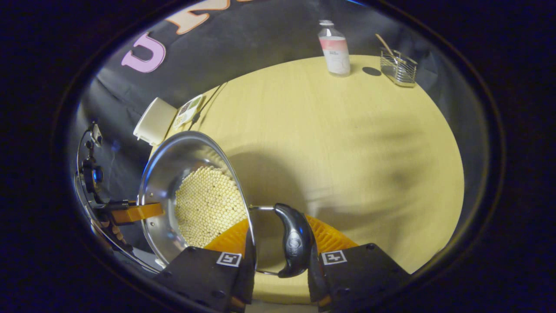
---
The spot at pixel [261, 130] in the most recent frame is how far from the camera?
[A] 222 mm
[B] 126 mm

A

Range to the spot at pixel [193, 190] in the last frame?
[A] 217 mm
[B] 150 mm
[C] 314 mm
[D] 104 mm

A

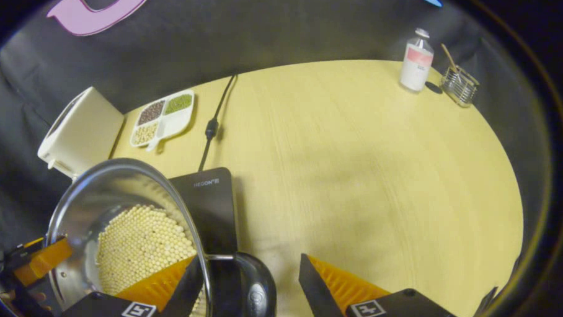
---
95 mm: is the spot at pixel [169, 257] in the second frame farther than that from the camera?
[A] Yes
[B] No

A

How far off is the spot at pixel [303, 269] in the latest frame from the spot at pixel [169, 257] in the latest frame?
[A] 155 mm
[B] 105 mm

A

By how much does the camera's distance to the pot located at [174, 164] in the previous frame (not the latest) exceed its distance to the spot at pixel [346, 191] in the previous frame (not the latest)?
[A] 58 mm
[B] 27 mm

A

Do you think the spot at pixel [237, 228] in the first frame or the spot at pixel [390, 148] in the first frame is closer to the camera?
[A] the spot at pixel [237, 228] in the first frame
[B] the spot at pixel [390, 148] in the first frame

A

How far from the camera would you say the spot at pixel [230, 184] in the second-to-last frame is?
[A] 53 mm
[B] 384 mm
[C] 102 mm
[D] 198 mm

D

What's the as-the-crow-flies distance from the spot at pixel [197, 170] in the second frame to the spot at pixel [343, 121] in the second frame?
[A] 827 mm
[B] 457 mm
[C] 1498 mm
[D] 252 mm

D

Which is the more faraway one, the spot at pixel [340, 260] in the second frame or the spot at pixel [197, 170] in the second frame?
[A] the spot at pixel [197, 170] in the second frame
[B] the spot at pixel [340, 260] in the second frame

A

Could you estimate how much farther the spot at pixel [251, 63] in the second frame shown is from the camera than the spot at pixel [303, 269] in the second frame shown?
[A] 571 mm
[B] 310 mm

B

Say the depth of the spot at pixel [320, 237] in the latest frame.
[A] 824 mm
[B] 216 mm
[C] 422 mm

B

